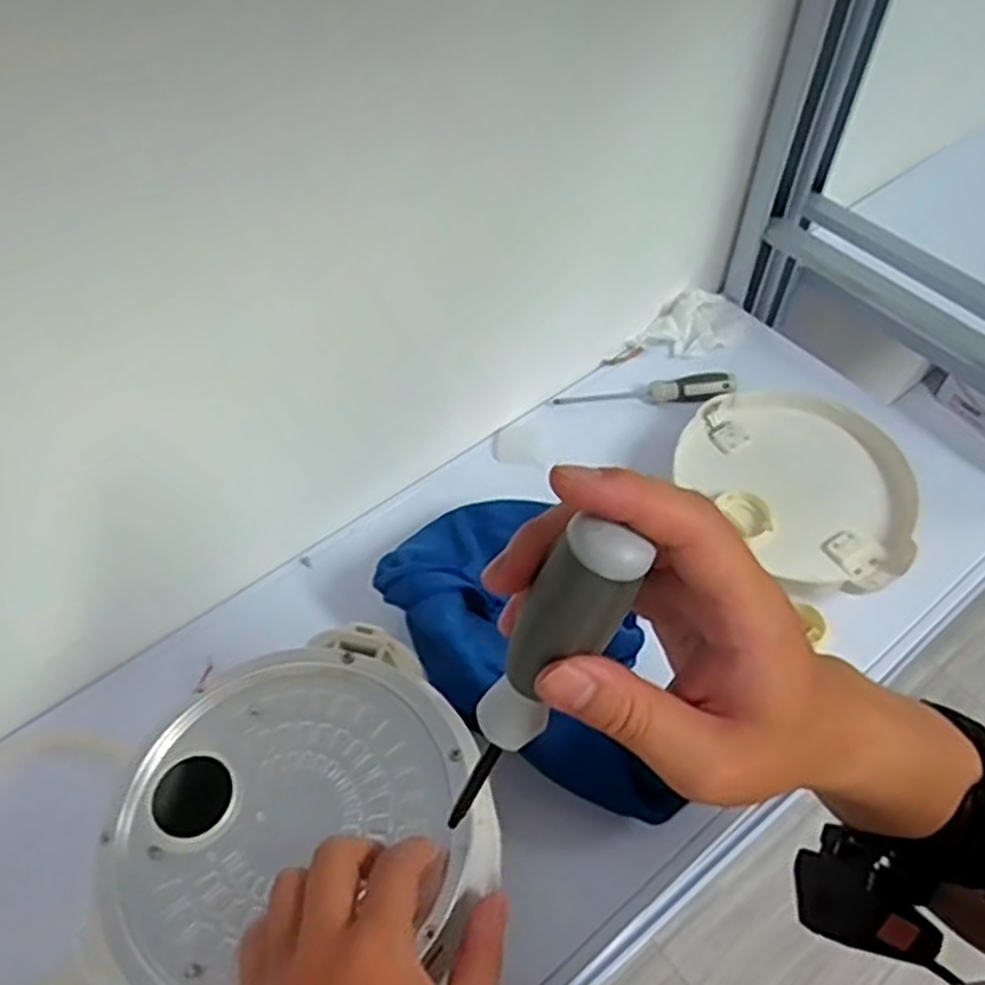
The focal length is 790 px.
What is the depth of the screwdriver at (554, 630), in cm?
28.5
